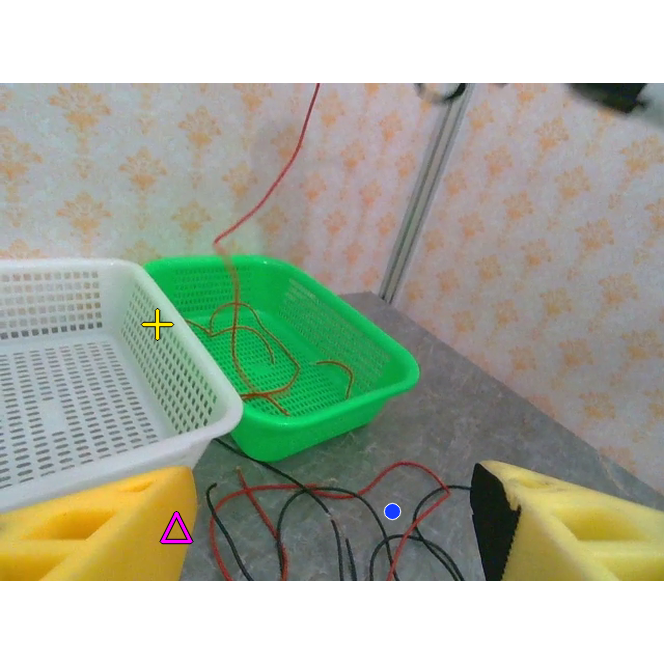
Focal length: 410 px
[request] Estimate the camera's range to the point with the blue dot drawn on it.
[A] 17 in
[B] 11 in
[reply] A
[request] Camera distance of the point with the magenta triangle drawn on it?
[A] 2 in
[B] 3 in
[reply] B
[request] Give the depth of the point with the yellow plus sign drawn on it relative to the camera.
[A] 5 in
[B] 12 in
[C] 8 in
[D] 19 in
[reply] D
